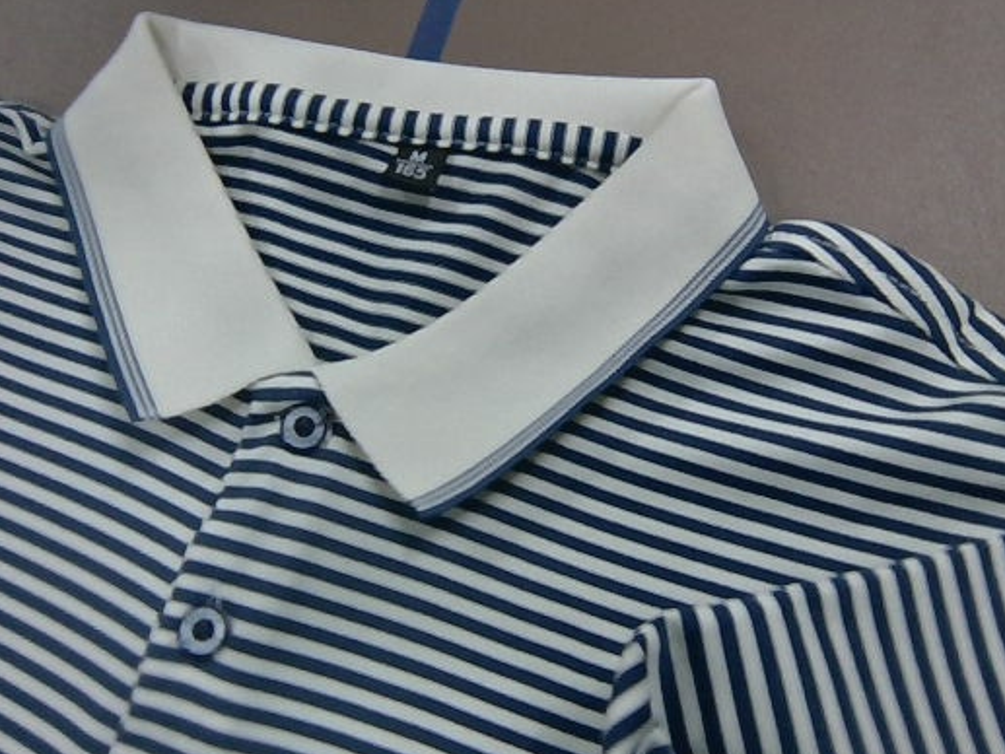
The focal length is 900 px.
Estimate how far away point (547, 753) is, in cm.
18.6
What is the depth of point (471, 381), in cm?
21.8
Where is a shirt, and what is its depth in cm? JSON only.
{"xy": [409, 445], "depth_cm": 21.2}
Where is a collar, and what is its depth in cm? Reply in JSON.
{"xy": [448, 405], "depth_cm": 21.6}
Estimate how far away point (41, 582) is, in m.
0.207
